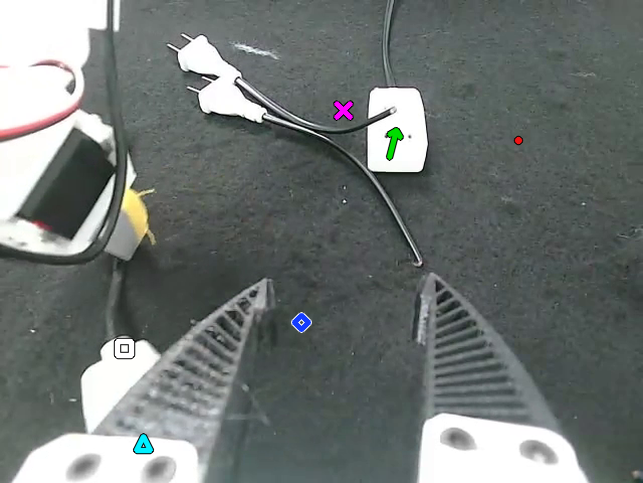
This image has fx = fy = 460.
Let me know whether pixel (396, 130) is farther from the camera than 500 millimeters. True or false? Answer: False.
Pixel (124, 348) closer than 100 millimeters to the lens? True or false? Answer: False.
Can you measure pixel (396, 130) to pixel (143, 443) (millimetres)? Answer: 194 millimeters.
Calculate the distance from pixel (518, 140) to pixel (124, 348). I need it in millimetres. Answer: 228 millimeters.
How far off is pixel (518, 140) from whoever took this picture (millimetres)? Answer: 255 millimeters.
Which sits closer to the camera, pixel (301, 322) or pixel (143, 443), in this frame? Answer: Pixel (143, 443).
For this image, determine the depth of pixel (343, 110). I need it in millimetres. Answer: 271 millimeters.
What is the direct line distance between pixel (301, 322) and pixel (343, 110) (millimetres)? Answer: 133 millimeters.
